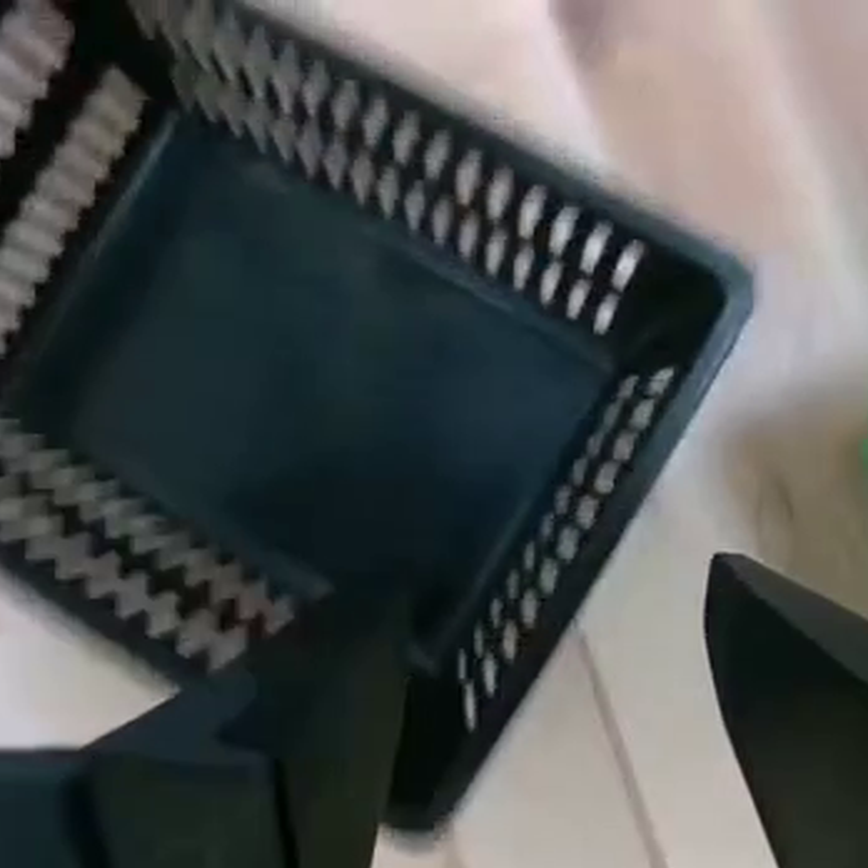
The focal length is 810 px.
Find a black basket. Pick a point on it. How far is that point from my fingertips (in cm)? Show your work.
Where the fingertips would meet: at (565, 588), depth ≈ 10.9 cm
Black basket: at (260, 352), depth ≈ 19.8 cm
Forward = object depth - fingertip depth = 19.8 - 10.9 = 8.9 cm
Right of the fingertips ≈ -6.6 cm
Down from the fingertips ≈ -4.3 cm
Distance = √(forward² + right² + down²) = √(8.9² + (-6.6)² + (-4.3)²) = 11.9 cm
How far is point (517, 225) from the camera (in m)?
0.161
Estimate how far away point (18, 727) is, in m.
0.195
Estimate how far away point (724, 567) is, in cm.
10.1
